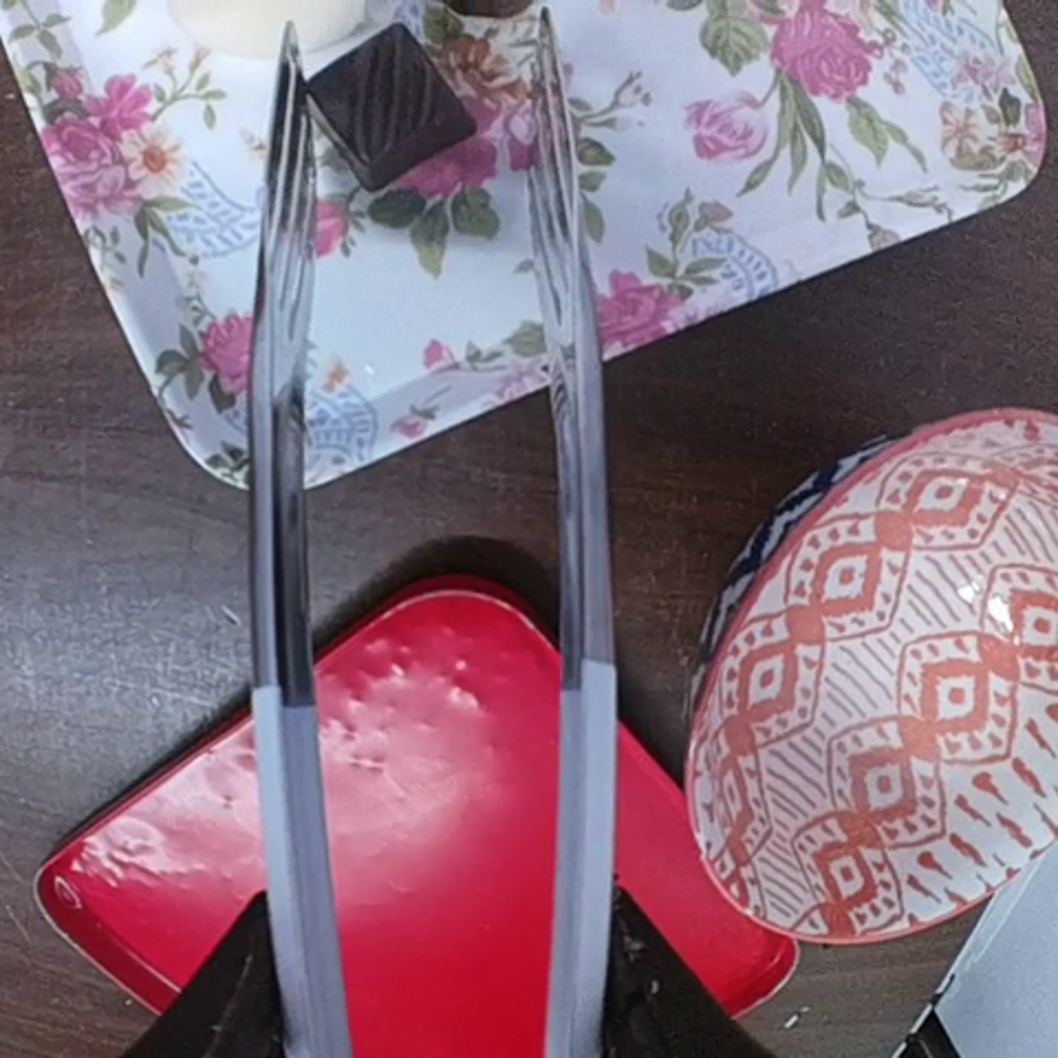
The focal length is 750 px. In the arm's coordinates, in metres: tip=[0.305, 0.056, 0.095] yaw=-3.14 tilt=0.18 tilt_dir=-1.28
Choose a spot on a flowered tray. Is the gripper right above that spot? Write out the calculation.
Flowered tray: at (768, 142)
Where the gripper would land: (457, 671)
Gap right in the image ≈ 0.069 m
Gap up in the image ≈ 0.121 m
Image right, in the arm's axes = (cos(yaw), sin(yaw)) = (cos(-3.14), sin(-3.14)) = (-1.000, -0.002)
Image up, in the arm's axes = (-sin(yaw), cos(yaw)) = (0.002, -1.000)
Move = gap right × image right + gap up × image up = 0.069 × (-1.000, -0.002) + 0.121 × (0.002, -1.000) = (-0.069, -0.121) m
New position = tip + move = (0.305, 0.056) + (-0.069, -0.121) = (0.236, -0.065) m
Distance to move = √((-0.069)² + (-0.121)²) = 0.139 m
Lined up (within 0.02 m)? 0.139 ≥ 0.02, so no
